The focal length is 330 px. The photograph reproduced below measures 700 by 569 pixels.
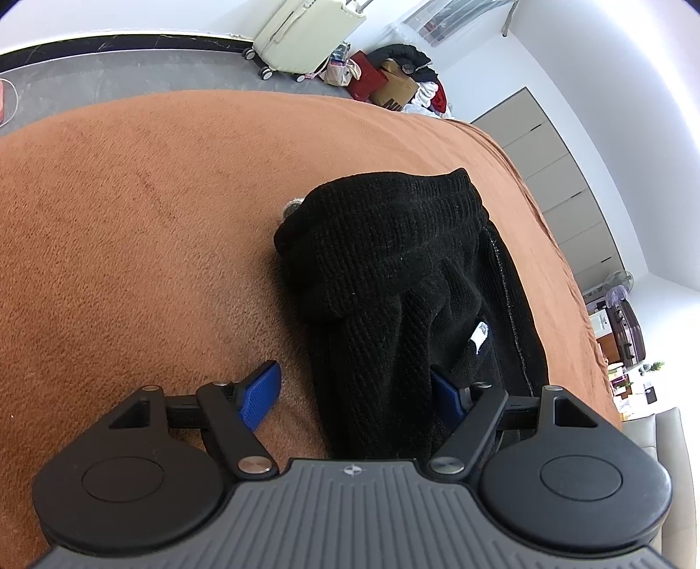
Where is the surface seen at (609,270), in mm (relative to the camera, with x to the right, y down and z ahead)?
(3244, -309, 3202)

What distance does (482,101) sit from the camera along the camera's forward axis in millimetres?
3082

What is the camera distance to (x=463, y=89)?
10.174ft

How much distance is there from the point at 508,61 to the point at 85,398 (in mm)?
4184

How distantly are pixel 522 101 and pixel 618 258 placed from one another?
222.8cm

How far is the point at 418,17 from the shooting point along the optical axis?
1723 millimetres

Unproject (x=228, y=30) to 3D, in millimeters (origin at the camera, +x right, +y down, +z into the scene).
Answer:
(-612, -1305, 1143)

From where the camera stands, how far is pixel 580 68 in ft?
6.610

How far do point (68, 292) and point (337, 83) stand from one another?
7.134 feet

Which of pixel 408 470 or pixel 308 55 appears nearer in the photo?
pixel 408 470

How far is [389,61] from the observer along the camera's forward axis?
1.854 meters

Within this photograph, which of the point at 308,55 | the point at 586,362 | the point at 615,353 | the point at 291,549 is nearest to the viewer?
the point at 291,549

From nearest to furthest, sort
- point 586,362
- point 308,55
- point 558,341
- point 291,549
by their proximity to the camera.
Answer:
point 291,549 < point 558,341 < point 586,362 < point 308,55

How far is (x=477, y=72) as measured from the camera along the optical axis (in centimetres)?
292.4

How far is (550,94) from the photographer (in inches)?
105.50

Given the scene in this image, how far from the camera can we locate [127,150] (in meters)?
0.136

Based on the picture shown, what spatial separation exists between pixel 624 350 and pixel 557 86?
286.1 cm

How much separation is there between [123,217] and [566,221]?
13.761ft

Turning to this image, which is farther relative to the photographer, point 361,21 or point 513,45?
point 513,45

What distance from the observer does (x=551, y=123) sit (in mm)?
2832

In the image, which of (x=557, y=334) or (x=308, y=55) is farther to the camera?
(x=308, y=55)

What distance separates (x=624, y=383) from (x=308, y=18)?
3333 mm

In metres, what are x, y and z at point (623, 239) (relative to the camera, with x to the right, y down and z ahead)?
(3.350, -0.686, 2.986)
